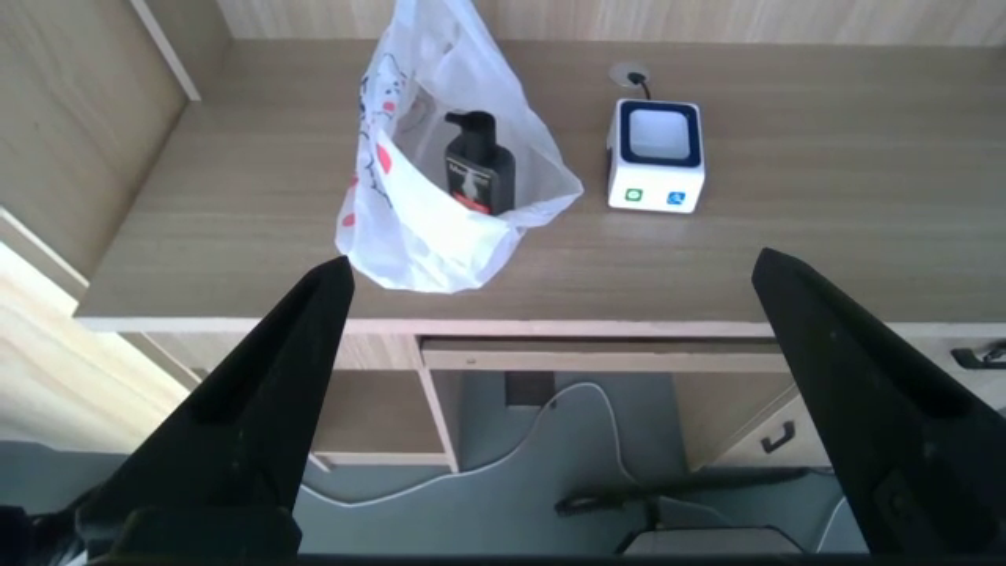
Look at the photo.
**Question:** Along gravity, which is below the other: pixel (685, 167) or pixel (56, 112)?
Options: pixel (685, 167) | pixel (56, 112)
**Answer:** pixel (685, 167)

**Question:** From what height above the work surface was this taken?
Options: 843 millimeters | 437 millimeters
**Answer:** 437 millimeters

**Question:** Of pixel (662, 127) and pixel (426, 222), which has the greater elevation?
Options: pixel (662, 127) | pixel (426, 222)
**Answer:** pixel (426, 222)

